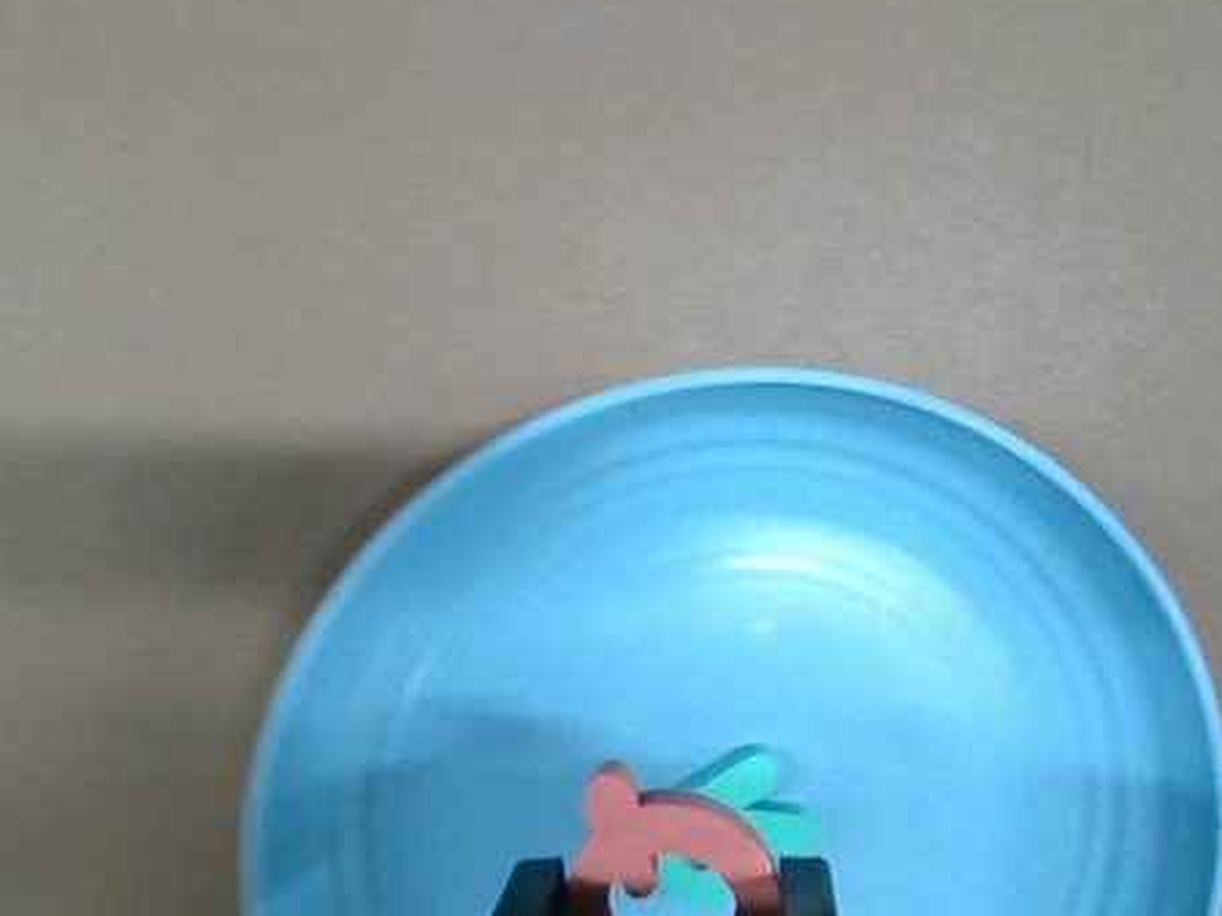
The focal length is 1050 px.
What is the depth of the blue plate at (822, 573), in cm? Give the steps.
Actual size ≈ 18.3 cm
Edges: (276, 703), (1219, 712)
Apparent size = √((1219 − 276)² + (712 − 703)²) = 943 px
Distance = focal length × actual size / apparent size = 1050 × 18.3 / 943 = 20.4 cm
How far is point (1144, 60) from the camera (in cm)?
22.0
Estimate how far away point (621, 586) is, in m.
0.215
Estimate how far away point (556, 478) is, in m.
0.202
